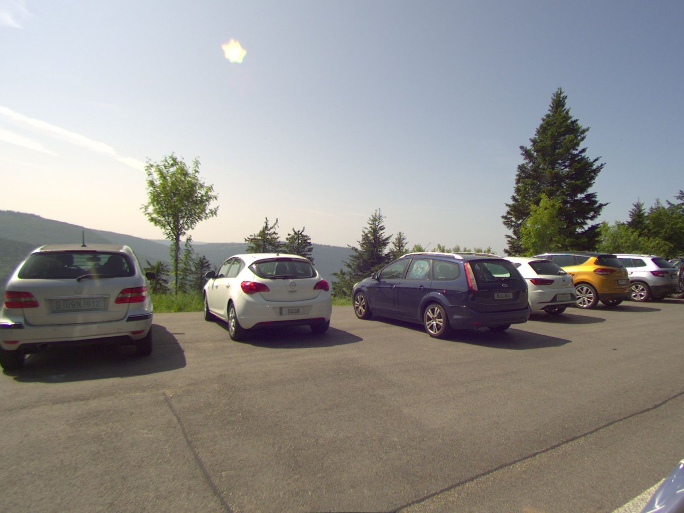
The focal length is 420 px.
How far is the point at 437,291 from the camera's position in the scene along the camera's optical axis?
7622mm

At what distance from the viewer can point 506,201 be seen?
93.7 ft

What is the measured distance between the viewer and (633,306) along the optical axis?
12.1 meters

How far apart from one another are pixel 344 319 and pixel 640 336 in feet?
18.9

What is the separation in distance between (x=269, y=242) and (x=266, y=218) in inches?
150

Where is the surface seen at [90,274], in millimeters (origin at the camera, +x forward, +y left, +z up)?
(6117, 3563, -246)

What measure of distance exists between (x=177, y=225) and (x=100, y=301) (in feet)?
26.8

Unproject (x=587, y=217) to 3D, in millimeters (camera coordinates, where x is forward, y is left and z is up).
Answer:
(25450, -14979, 2264)

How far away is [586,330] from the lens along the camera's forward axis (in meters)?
8.22

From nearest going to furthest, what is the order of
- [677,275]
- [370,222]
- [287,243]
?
1. [677,275]
2. [370,222]
3. [287,243]

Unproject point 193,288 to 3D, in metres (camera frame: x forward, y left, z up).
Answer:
(13.17, 4.55, -0.95)

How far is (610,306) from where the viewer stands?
11.9 meters

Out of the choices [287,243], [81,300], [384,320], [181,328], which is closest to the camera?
[81,300]

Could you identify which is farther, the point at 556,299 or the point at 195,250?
the point at 195,250

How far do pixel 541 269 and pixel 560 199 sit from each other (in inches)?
652

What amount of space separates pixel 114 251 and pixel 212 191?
7.50 m

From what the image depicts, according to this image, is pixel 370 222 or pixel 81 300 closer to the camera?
pixel 81 300

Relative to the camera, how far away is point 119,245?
6.50 metres

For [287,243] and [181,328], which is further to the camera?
[287,243]

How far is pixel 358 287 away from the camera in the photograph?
1007cm

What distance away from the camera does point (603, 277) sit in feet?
38.1

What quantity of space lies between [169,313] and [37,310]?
217 inches

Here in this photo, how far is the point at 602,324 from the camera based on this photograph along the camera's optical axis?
902 centimetres
